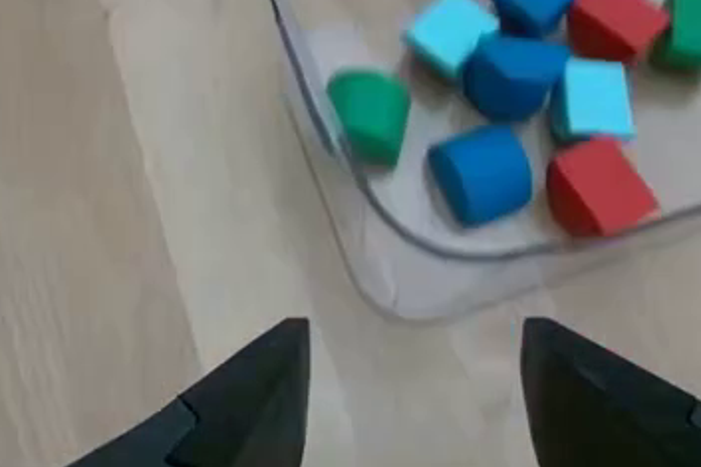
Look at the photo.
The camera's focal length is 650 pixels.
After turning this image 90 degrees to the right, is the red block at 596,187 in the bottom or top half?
bottom

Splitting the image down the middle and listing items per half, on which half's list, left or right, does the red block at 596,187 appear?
right

